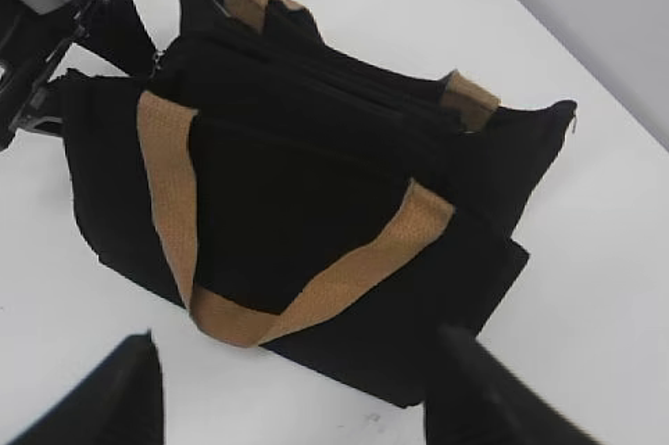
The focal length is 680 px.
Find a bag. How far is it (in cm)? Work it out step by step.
Pixel: (317, 215)
Edges: (61, 76), (518, 274)
Size in the image = √((518 - 61)² + (274 - 76)²) = 498 px
Real size ≈ 22.6 cm
Depth = focal length · real size / size in the image = 680 · 22.6 / 498 = 30.9 cm
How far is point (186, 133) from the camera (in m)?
0.305
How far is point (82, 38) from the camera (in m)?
0.398
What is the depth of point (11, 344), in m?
0.441
